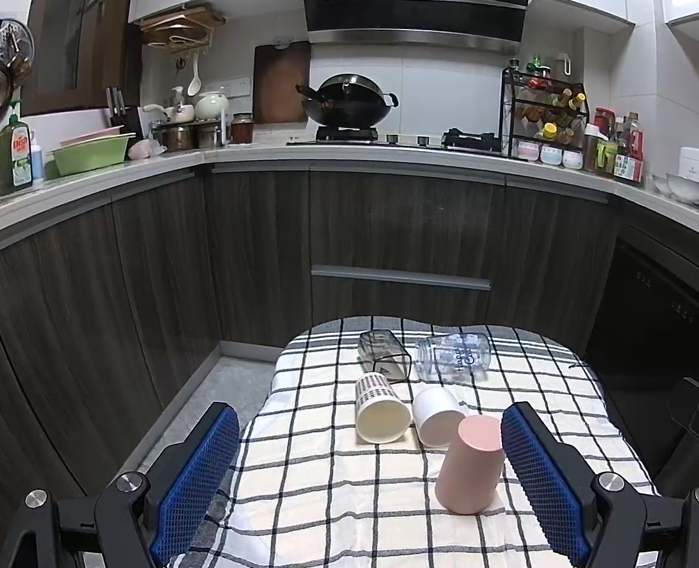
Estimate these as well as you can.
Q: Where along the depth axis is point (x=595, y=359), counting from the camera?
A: Around 1.048 m
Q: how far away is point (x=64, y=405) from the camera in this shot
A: Around 0.620 m
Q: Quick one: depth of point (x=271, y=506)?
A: Around 0.370 m
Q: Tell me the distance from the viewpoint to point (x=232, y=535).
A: Around 0.321 m
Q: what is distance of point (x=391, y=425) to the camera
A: Around 0.467 m
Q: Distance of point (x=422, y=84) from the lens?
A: Around 1.441 m
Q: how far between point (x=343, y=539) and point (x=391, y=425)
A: Around 0.174 m
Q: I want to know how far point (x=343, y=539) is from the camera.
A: Around 0.331 m
